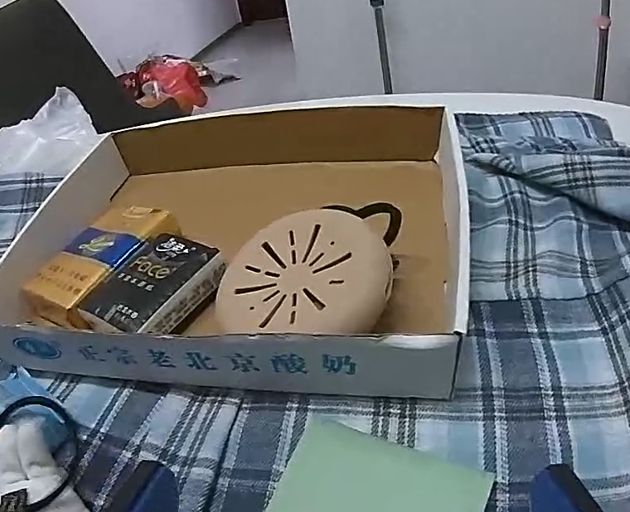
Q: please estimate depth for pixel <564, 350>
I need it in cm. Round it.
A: About 20cm.
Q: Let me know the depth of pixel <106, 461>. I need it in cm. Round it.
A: About 19cm.
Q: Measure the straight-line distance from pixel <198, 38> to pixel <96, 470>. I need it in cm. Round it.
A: About 363cm.
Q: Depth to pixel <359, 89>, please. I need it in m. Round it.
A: About 1.39m.
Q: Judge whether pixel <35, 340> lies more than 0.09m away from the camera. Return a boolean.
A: True
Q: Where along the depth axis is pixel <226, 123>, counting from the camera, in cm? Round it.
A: About 33cm.
